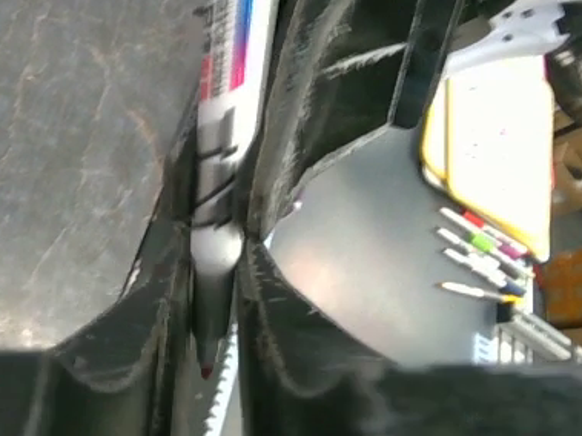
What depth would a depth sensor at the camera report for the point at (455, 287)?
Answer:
approx. 80.9 centimetres
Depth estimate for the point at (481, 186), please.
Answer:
approx. 88.1 centimetres
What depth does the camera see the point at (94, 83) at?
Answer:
approx. 53.5 centimetres
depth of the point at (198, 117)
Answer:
approx. 10.6 centimetres
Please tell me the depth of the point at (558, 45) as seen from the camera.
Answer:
approx. 47.4 centimetres
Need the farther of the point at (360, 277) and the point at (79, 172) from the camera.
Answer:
the point at (360, 277)
